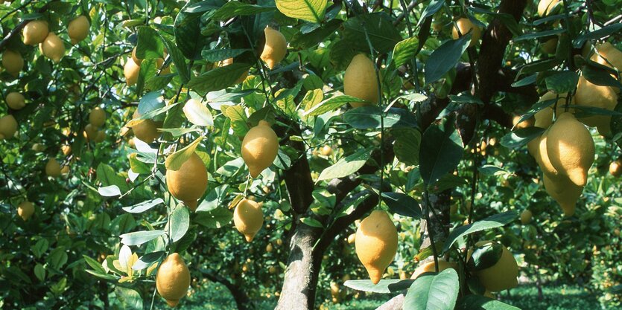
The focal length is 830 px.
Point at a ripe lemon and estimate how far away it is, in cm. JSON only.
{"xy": [376, 243], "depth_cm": 105.6}
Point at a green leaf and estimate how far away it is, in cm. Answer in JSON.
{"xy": [479, 227], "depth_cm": 100.9}
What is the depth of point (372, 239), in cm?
105.6
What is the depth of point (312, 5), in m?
1.043
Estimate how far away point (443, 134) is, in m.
1.087
